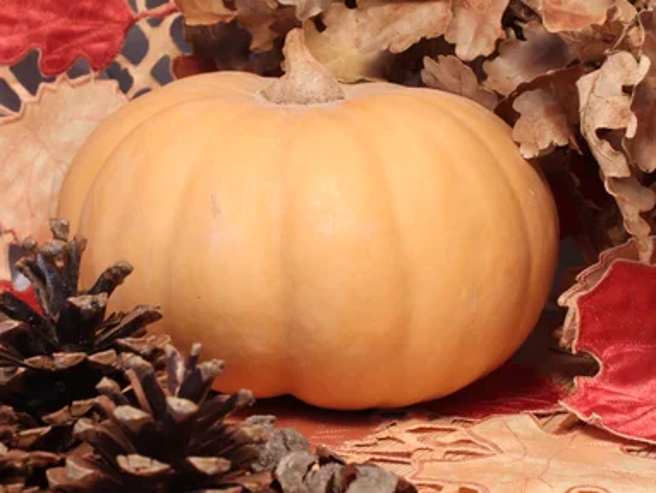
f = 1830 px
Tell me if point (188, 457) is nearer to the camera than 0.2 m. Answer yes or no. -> No
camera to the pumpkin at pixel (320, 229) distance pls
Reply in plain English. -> The depth of the pumpkin at pixel (320, 229) is 0.65 m.
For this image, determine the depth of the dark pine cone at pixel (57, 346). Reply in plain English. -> The depth of the dark pine cone at pixel (57, 346) is 0.62 m.
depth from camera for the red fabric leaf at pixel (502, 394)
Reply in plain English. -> The photo places the red fabric leaf at pixel (502, 394) at a depth of 0.72 m.
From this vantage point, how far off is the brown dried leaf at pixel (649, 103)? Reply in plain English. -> The distance from the camera to the brown dried leaf at pixel (649, 103) is 0.67 m.
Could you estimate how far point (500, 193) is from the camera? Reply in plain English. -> Point (500, 193) appears at a camera distance of 0.68 m.
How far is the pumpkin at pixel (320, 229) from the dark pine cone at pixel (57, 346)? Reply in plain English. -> The estimated distance from the dark pine cone at pixel (57, 346) to the pumpkin at pixel (320, 229) is 0.10 m.
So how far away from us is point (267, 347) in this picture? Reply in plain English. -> The photo places point (267, 347) at a depth of 0.67 m.
